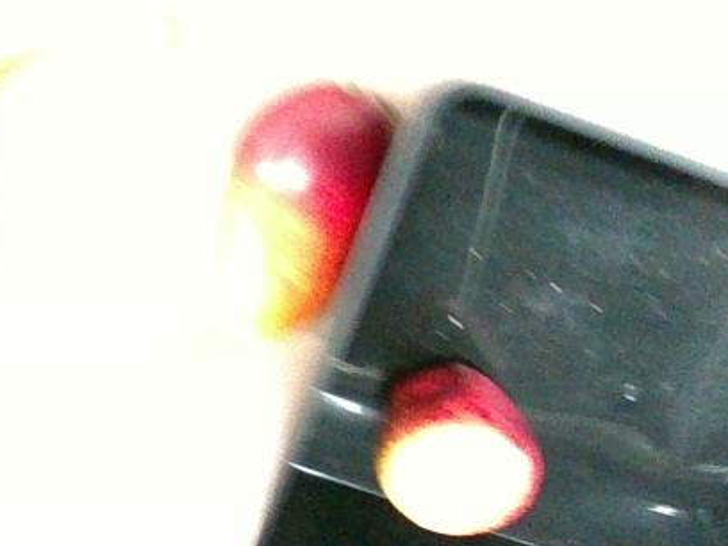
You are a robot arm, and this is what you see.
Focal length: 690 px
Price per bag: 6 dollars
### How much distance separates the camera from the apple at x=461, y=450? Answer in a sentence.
The camera depth at the apple at x=461, y=450 is 11.6 in.

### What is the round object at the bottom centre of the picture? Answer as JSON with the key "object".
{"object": "apple"}

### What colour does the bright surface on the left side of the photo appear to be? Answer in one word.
White

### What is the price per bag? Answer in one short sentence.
The price per bag is 6 dollars.

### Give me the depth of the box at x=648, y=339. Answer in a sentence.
The box at x=648, y=339 lies at roughly 13.6 in from the camera.

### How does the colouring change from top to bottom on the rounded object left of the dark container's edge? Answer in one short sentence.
It goes from red at the top to yellow-orange at the bottom.

